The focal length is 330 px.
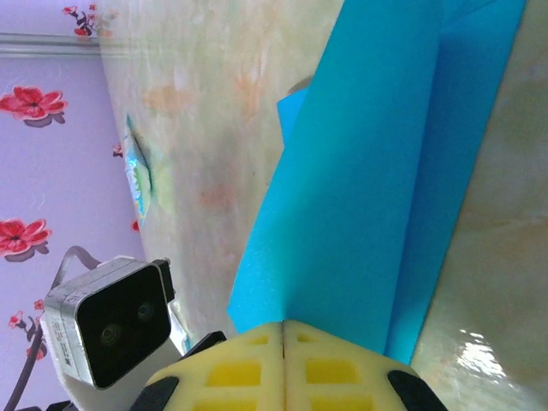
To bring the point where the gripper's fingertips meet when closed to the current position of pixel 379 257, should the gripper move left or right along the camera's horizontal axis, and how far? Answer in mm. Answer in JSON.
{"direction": "right", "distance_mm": 26}

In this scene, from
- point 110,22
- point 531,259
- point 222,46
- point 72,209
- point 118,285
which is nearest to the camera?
point 531,259

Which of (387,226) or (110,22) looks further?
(110,22)

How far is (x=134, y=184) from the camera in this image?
0.423 metres

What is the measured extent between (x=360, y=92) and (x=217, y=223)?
0.571 feet

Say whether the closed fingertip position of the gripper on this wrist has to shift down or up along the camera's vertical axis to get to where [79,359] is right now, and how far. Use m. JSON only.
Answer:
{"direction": "down", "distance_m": 0.023}

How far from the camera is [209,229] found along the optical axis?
0.256m

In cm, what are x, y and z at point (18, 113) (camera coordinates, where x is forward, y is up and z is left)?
(66.4, 18.7, 52.0)

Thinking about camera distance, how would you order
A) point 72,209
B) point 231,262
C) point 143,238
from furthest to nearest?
point 72,209 > point 143,238 > point 231,262

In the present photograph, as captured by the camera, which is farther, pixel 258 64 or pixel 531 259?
pixel 258 64

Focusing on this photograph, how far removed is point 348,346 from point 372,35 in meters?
0.070

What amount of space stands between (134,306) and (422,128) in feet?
0.436

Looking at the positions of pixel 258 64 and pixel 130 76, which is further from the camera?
pixel 130 76

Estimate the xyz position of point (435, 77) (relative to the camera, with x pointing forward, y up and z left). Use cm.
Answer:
(7.6, 3.0, -3.7)

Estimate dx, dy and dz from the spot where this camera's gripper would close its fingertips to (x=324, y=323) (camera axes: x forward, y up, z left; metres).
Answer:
(0.004, 0.002, -0.012)

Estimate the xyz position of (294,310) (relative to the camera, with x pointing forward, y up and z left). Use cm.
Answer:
(9.7, -3.0, -0.5)

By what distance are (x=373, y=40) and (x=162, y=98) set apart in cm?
26.7

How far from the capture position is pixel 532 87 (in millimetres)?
62

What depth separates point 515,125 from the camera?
65 mm

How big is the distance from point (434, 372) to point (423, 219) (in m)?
0.045

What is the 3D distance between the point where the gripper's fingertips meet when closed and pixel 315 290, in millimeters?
16

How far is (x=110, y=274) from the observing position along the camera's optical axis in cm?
14.5

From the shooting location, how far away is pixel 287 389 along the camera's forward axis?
0.060m

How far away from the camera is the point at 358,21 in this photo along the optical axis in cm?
7.5

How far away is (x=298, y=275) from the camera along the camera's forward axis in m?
0.094

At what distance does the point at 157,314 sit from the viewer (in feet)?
0.513

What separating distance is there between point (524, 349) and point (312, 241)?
0.174ft
